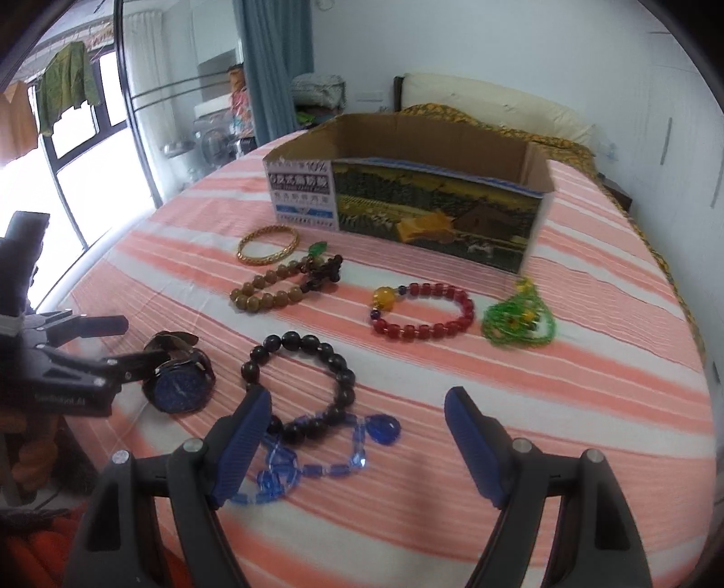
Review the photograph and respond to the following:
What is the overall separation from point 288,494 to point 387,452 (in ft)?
0.193

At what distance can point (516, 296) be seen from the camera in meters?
0.194

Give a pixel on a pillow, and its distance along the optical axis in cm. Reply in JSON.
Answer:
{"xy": [498, 104], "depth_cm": 150.6}

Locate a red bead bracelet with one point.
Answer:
(423,312)

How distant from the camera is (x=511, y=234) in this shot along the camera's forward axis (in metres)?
0.204

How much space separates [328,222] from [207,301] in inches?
5.79

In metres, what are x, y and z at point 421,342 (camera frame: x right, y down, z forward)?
(0.045, 0.020, 0.187)

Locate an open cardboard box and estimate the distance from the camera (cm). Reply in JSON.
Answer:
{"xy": [435, 213], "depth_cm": 22.4}

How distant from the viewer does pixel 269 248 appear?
27.4cm

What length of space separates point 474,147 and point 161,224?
1.626ft

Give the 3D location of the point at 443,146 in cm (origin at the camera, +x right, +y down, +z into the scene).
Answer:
(12.5, -24.0, 33.6)

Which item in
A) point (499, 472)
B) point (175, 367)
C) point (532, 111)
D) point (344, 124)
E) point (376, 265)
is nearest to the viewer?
point (499, 472)

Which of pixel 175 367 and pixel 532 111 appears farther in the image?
pixel 532 111

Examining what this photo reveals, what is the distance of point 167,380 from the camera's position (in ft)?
0.440

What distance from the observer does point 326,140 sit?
35.6 cm

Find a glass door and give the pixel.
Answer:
(82, 181)

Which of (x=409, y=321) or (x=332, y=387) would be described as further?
(x=409, y=321)

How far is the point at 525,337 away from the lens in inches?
7.04

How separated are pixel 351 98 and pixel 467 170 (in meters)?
2.502

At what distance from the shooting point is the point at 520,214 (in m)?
0.187

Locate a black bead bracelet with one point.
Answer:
(301,385)

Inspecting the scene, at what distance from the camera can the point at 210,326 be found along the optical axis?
204mm

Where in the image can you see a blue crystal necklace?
[317, 457]
